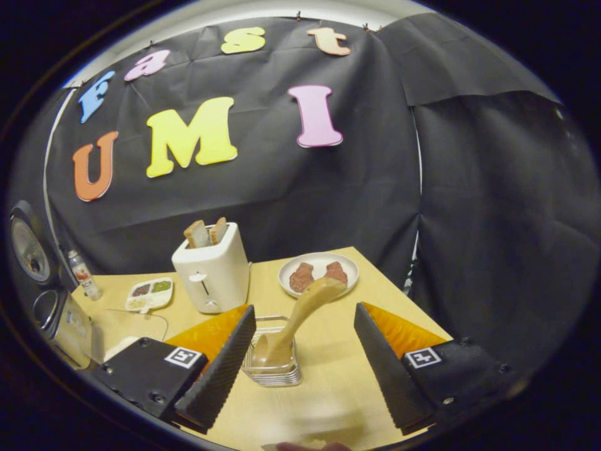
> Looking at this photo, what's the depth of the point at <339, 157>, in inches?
The camera is 27.3 in from the point at <339, 157>.
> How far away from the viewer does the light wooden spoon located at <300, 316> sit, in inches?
7.2 in or so.
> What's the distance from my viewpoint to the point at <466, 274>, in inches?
That's 22.1 in.
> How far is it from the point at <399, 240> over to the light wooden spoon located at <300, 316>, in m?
About 0.765 m.
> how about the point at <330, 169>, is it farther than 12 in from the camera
Yes.
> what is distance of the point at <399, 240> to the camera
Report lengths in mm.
The depth is 812 mm.
